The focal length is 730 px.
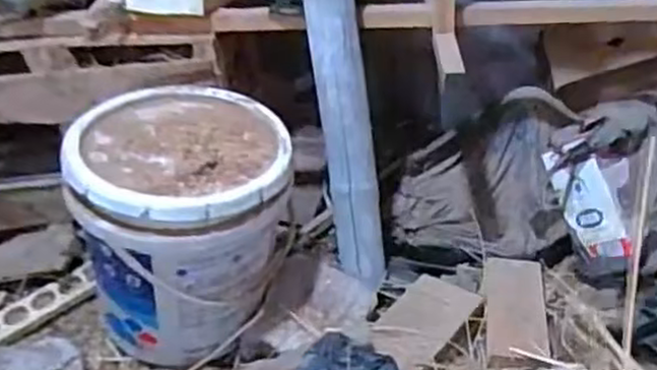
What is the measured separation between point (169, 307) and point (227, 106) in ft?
1.030

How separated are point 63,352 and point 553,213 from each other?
0.806 m

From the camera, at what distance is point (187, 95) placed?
1.196 m

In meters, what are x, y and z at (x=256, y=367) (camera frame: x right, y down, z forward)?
(-0.095, 0.261, 1.109)

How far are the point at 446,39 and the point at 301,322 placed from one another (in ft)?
1.625

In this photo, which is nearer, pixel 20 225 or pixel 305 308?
pixel 305 308

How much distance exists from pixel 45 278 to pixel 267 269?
388mm

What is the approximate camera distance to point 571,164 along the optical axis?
1.228 metres

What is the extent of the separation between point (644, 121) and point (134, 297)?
2.870 feet

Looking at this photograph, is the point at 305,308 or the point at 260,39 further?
the point at 260,39

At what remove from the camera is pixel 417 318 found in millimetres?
1171

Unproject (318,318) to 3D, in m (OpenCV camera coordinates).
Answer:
(-0.009, 0.211, 1.203)

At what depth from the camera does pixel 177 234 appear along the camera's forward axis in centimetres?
100.4

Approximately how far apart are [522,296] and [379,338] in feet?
0.803

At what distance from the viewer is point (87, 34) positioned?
3.902 ft

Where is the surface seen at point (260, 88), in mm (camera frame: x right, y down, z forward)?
(-129, -195, 1524)

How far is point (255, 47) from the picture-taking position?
1494mm

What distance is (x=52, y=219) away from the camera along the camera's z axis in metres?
1.406

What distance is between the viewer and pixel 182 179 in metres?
1.024

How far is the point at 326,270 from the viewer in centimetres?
124.4
